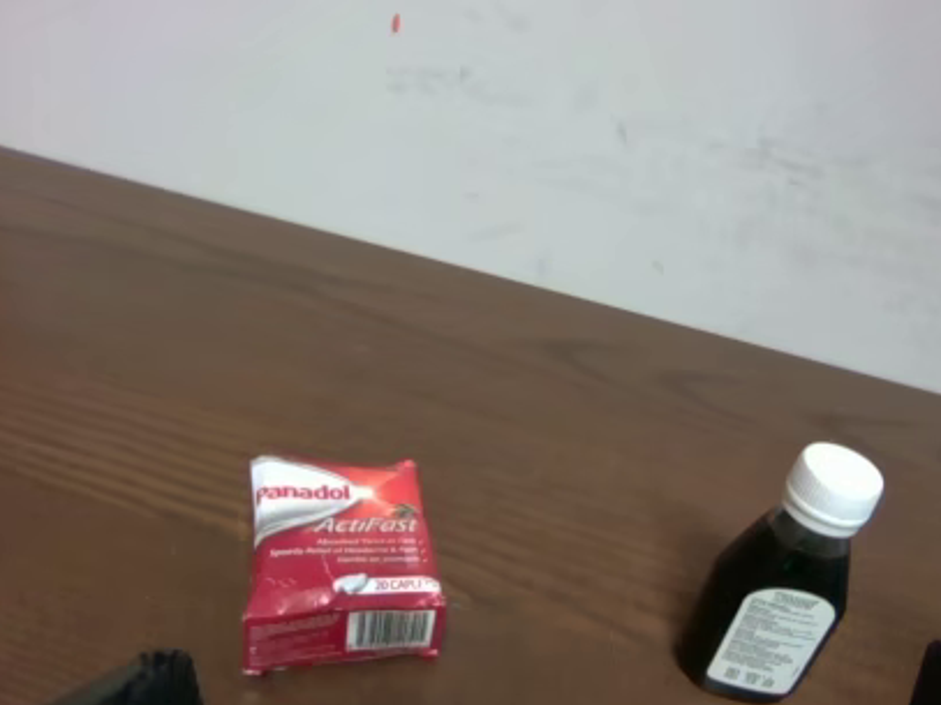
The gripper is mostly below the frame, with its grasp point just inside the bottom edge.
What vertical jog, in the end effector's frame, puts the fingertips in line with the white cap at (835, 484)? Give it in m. Move the gripper 0.060 m down.
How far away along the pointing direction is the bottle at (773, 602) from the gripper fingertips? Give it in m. That'd be 0.148 m.
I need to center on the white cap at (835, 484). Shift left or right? From what I can see, right.
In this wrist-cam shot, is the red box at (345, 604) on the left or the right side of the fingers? The red box at (345, 604)? left.
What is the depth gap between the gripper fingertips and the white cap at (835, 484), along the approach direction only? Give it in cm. Around 14.8 cm to go.
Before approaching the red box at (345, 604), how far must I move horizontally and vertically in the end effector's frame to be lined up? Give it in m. Shift 0.068 m left and 0.104 m down.
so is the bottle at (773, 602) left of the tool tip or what No.
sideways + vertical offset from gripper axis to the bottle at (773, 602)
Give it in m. You'd move 0.086 m right and 0.111 m down.
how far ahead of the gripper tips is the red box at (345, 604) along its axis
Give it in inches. Roughly 5.4 in ahead of the tips.
